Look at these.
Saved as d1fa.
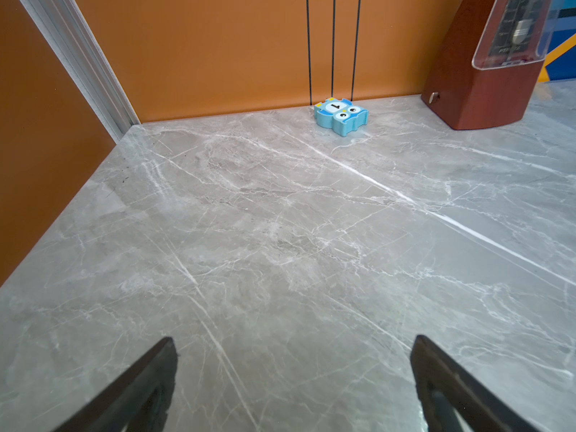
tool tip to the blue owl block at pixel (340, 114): 30cm
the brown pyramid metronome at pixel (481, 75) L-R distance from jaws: 21cm right
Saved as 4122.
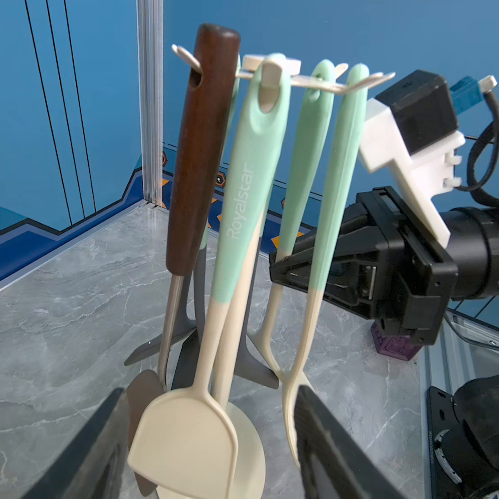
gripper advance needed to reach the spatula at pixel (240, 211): 6cm
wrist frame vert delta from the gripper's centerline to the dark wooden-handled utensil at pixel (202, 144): 7cm up
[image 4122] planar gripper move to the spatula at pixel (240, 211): 1cm right and 4cm up
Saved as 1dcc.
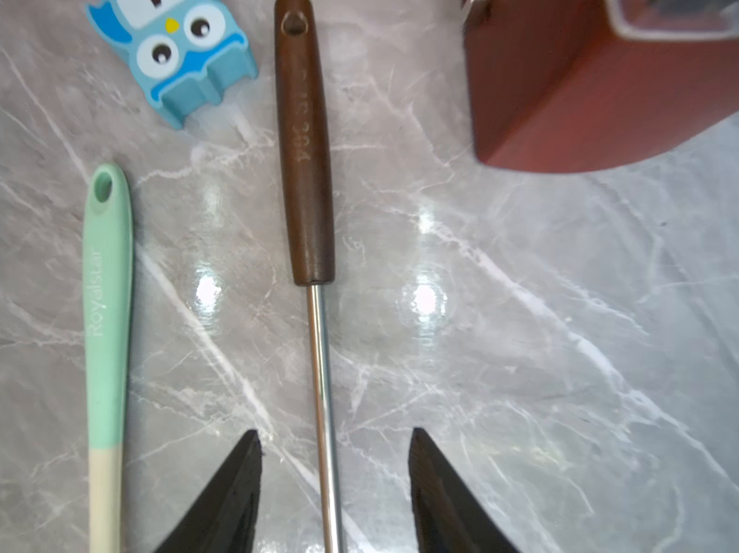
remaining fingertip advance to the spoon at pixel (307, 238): 6cm
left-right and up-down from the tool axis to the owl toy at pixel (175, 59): 7cm left and 10cm up
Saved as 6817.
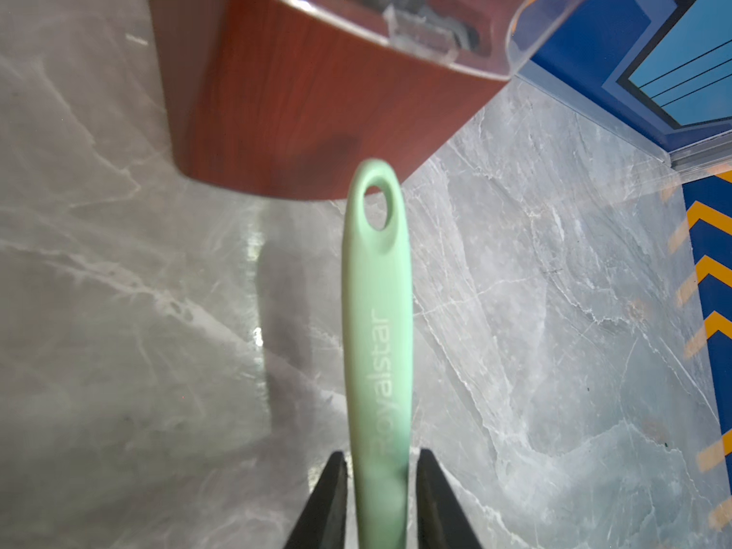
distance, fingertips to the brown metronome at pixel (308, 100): 10cm
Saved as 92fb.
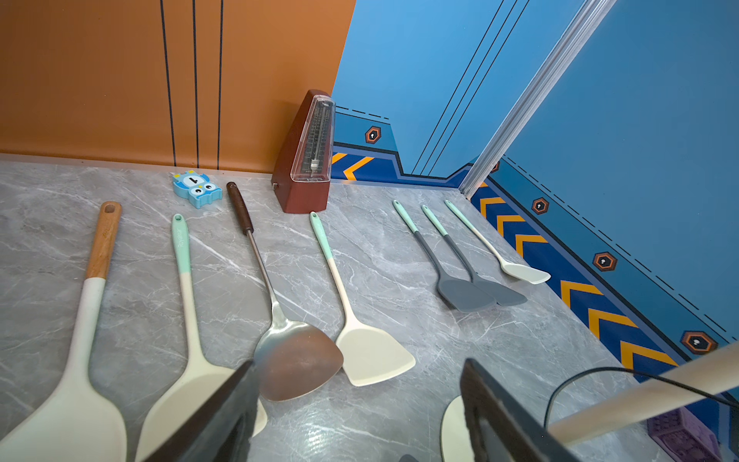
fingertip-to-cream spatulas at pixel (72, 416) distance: 29cm
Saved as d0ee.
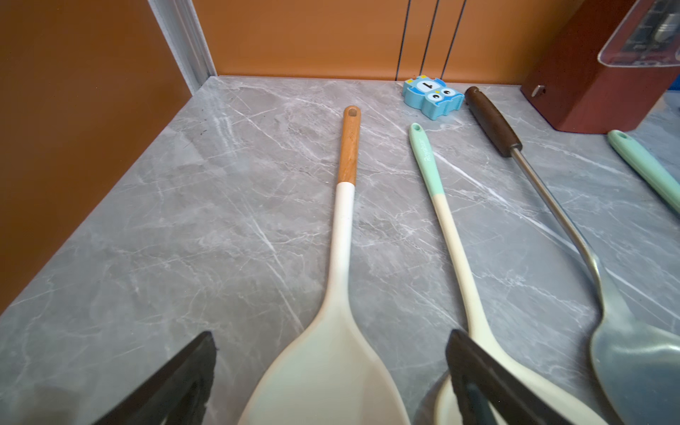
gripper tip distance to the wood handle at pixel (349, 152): 18cm
